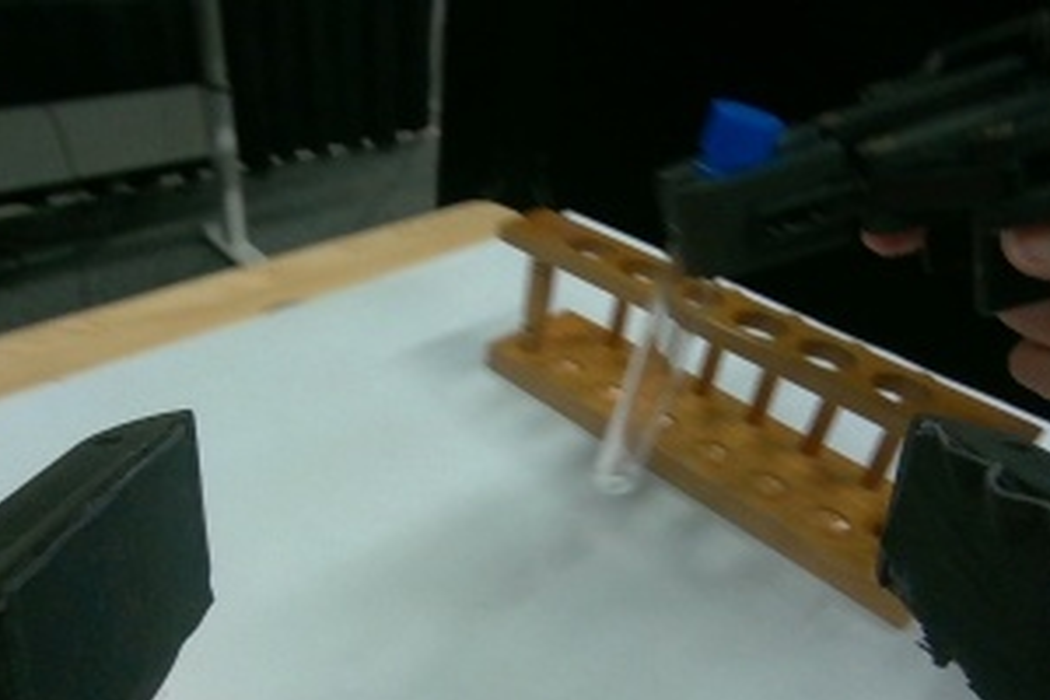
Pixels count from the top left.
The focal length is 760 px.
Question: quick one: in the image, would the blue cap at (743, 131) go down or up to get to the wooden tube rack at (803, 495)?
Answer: down

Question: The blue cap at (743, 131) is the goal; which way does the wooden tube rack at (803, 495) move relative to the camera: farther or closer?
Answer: closer

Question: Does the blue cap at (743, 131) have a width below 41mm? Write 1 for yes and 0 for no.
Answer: 1

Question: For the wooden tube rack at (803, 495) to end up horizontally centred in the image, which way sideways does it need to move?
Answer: left

